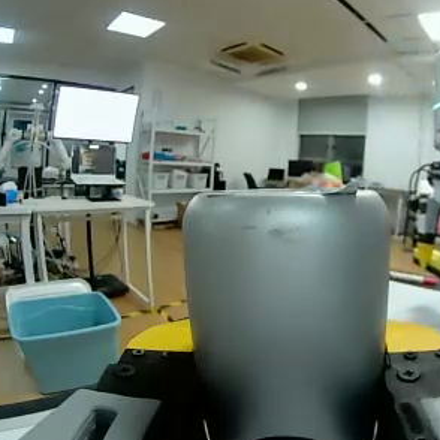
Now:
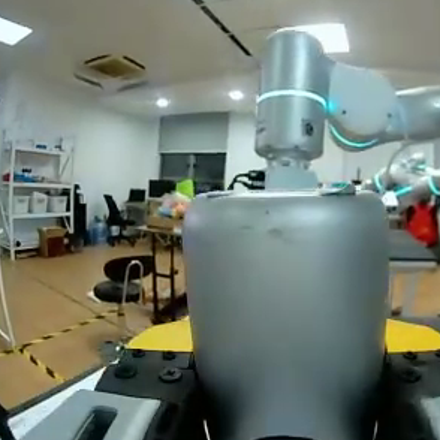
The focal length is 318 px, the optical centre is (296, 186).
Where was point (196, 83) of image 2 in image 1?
[335, 68]
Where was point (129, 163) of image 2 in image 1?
[268, 144]
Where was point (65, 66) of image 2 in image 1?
[201, 54]
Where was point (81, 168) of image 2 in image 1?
[221, 148]
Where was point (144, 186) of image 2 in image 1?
[283, 165]
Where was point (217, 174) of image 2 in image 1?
[357, 155]
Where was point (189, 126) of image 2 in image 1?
[328, 109]
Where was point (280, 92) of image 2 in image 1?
out of view
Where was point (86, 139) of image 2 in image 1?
[225, 121]
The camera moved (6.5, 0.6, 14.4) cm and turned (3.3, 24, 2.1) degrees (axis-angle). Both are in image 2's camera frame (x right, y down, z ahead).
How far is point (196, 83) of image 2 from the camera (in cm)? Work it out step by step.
Match in image 1: (335, 68)
Lens distortion: too large to triangulate
Estimated depth ≈ 423.5 cm
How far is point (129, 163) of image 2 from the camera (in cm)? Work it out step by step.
Match in image 1: (268, 144)
Lens distortion: too large to triangulate
Estimated depth ≈ 521.1 cm
